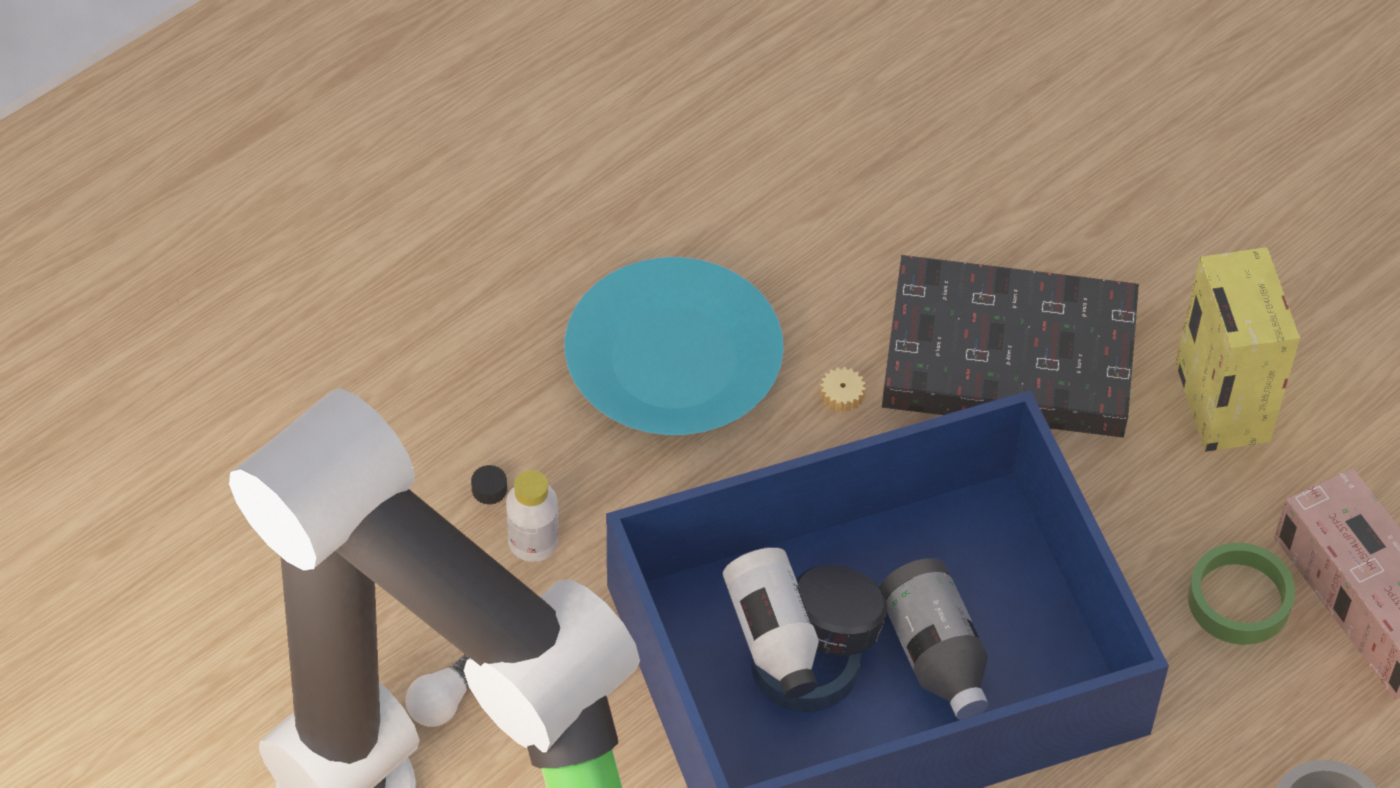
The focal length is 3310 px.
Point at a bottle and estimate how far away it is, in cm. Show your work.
Location: (774, 618)
Edge pixels: (750, 552), (802, 695)
Size in the image = √((802 − 750)² + (695 − 552)²) = 152 px
Actual size ≈ 13.1 cm
Depth = focal length × actual size ÷ size in the image = 3310 × 13.1 ÷ 152 = 285.3 cm
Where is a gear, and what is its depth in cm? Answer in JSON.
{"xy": [842, 389], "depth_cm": 308.2}
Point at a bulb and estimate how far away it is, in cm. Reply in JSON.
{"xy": [437, 694], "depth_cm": 285.6}
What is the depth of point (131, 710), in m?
2.891
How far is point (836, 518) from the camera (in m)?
3.000
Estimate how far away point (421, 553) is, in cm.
240.3
